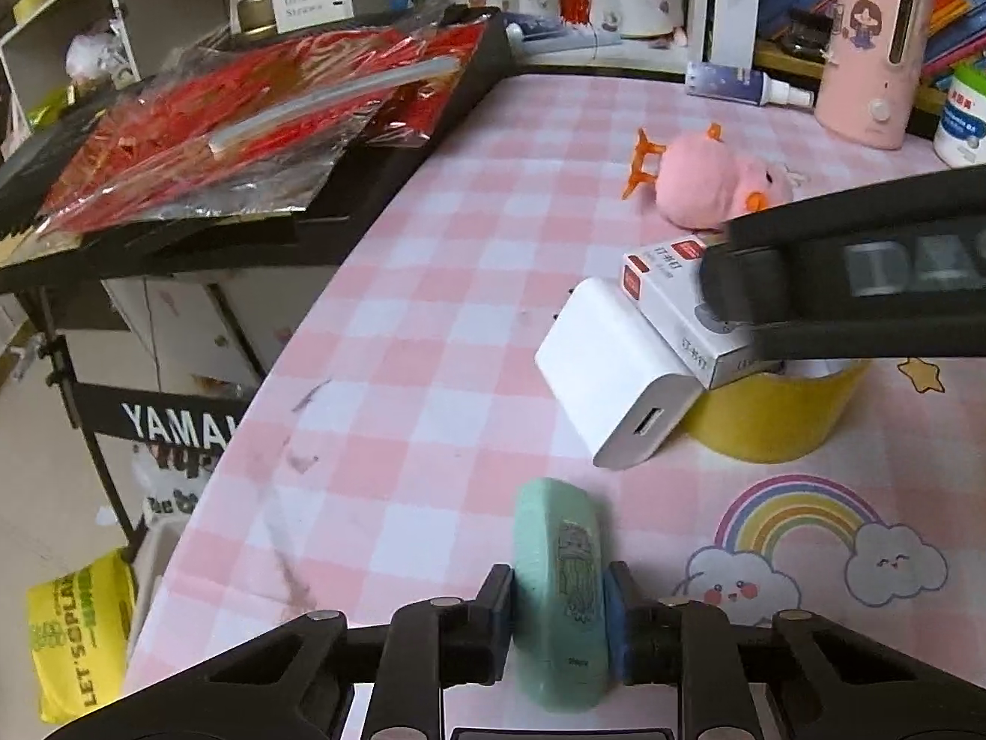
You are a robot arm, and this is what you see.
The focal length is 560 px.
Prompt: In the image, should the white charger move up or down to reach the green eraser?
1. up
2. down
Response: 2

Prompt: Is the white charger wider than 0.037 m across?
1. Yes
2. No
Response: 1

Prompt: Suppose the green eraser doesn't move. Would the pink plush toy have to travel farther from the camera or closer to the camera to reach it?
1. closer
2. farther
Response: 1

Prompt: In the camera image, is the white charger up or down from the pink plush toy?
1. up
2. down
Response: 2

